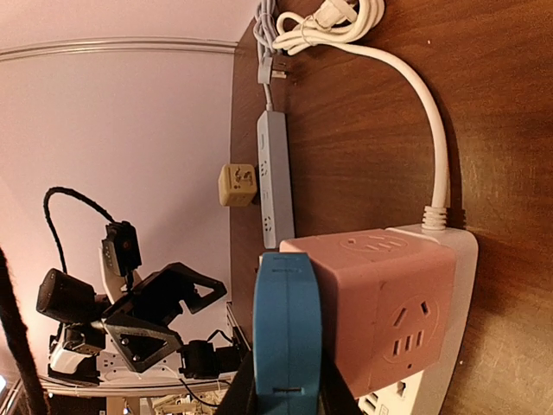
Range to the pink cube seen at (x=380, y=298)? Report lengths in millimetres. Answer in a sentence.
Relative to the camera, the pink cube seen at (x=380, y=298) sits at a depth of 94 mm.
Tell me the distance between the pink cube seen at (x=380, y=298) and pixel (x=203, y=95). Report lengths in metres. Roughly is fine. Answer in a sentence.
The pink cube seen at (x=380, y=298) and pixel (x=203, y=95) sit about 0.74 m from each other.
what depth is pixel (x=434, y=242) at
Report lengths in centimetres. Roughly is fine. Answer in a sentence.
From the viewpoint of this photo, pixel (x=434, y=242) is 12 cm away.
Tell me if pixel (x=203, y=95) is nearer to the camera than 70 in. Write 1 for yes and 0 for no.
1
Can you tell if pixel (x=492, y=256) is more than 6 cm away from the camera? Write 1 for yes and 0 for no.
1
